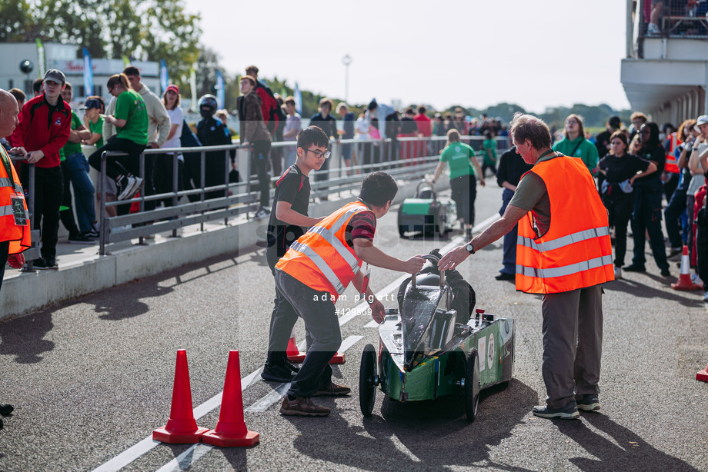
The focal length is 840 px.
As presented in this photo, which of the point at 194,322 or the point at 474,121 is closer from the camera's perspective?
the point at 194,322

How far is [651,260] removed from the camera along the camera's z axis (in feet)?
42.1

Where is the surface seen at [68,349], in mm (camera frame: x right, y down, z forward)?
(-2412, 957, 7074)

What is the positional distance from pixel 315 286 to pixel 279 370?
114 cm

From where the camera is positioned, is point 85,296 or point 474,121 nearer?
point 85,296

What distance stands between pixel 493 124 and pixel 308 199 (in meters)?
30.3

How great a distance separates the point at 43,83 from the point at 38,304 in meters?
2.55

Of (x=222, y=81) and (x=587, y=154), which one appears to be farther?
(x=222, y=81)

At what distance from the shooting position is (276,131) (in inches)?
601

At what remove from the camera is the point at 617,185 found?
1125 centimetres

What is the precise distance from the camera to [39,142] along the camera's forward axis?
29.9 feet

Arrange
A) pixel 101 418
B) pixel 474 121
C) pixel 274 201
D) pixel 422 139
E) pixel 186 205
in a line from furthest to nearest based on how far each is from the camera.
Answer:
pixel 474 121 > pixel 422 139 > pixel 186 205 > pixel 274 201 > pixel 101 418

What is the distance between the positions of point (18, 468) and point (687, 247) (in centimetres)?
856

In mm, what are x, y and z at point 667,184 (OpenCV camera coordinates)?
(5524, -915, 14773)

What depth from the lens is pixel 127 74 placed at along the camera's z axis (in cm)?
1148

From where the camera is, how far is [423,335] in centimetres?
537

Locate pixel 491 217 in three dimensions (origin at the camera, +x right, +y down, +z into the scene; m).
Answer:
(2.94, -0.39, 17.95)

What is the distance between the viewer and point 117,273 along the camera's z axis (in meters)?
9.90

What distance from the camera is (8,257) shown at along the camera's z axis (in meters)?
5.57

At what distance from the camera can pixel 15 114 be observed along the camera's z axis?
5496 millimetres

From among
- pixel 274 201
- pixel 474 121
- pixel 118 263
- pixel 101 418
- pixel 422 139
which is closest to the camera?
pixel 101 418

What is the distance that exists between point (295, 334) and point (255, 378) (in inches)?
64.7

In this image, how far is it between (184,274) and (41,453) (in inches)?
244
